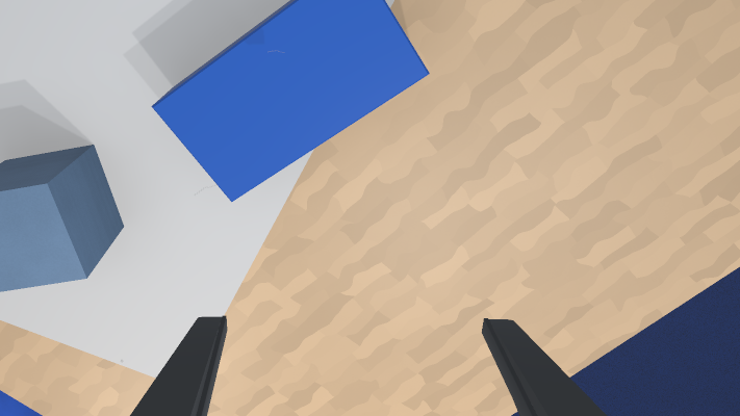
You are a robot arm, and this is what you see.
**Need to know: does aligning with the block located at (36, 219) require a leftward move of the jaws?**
Yes.

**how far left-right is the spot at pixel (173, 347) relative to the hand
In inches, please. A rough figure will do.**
left by 4

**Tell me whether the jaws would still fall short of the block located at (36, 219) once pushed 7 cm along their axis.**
Yes.

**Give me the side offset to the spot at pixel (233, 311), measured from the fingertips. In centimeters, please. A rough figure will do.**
left by 5

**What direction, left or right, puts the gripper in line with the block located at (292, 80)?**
left

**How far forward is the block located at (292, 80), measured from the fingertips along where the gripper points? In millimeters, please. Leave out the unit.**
103

